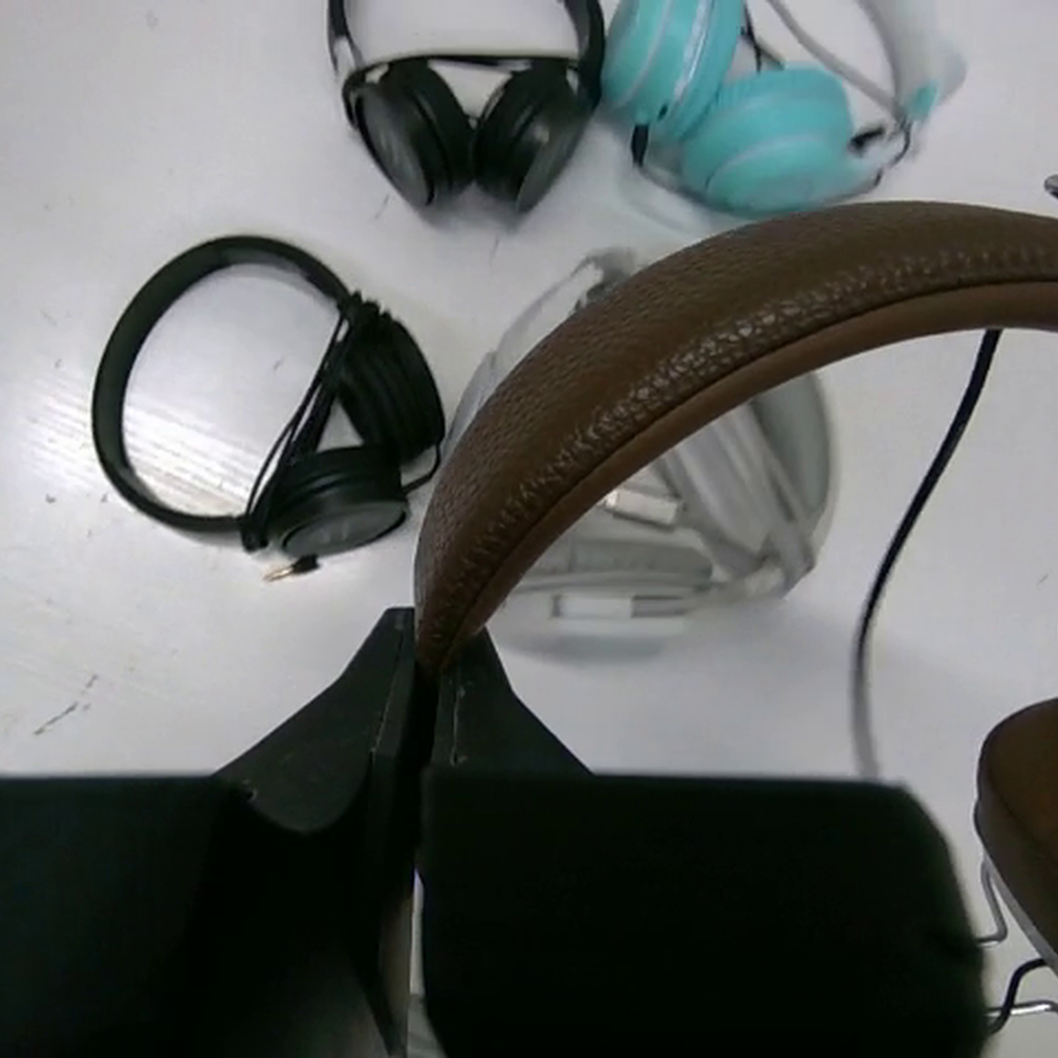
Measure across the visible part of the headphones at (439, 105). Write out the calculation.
Actual span ≈ 12.6 cm
Edge pixels: (344, 105), (594, 105)
Apparent span = 594 - 344 = 250 px
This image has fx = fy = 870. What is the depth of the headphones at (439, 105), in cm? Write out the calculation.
Distance from the camera = focal length · actual span / apparent span = 870 · 12.6 / 250 = 43.8 cm
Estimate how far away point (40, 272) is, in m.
0.43
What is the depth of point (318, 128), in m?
0.46
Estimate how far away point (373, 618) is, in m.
0.45
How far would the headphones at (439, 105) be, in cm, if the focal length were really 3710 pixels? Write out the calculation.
Distance from the camera = focal length · actual span / apparent span = 3710 · 12.6 / 250 = 187.0 cm
